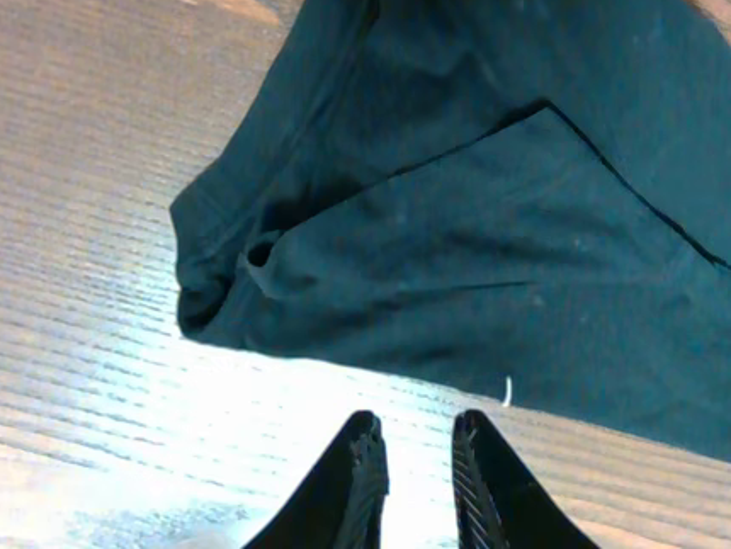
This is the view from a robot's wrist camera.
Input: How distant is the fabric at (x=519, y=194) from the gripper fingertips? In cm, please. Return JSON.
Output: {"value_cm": 13.6}
